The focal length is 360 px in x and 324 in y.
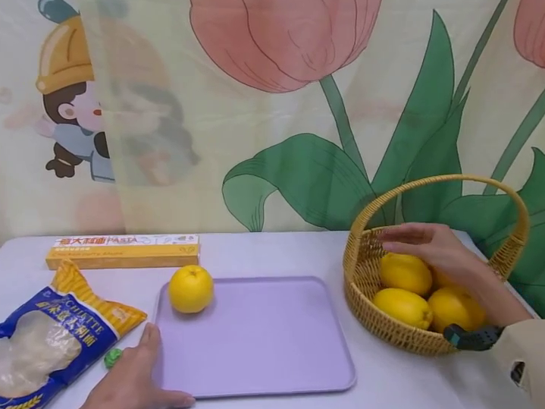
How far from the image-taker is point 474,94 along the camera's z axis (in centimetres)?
68.5

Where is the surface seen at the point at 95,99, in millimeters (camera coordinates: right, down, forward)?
(-298, -197, 568)

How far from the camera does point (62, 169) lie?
64.6 cm

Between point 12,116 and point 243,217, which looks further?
point 243,217

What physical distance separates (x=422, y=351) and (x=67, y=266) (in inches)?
22.93

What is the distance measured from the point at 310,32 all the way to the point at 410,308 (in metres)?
0.489

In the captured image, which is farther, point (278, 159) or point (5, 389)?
point (278, 159)

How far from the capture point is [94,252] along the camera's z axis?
66.3 cm

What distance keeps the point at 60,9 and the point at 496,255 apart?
0.802 meters

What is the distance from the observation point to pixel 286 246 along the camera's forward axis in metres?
0.762

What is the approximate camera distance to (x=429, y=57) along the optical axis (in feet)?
1.942

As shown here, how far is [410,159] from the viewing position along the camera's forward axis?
71.7cm

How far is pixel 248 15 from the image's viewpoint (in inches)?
19.94

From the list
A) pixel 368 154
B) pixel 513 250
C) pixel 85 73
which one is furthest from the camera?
pixel 368 154

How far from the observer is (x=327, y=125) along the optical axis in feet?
2.158

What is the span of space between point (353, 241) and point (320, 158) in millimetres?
218

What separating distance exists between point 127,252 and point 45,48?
0.404 metres

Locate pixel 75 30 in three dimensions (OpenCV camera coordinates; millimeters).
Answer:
(-299, -293, 501)

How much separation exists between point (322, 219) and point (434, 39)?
43.8cm

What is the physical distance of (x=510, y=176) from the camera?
73.1cm

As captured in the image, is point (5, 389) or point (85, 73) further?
point (85, 73)

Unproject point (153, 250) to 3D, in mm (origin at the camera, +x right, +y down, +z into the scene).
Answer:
(-227, 96, 671)

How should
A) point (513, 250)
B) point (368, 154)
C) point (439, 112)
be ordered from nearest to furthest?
point (513, 250)
point (439, 112)
point (368, 154)
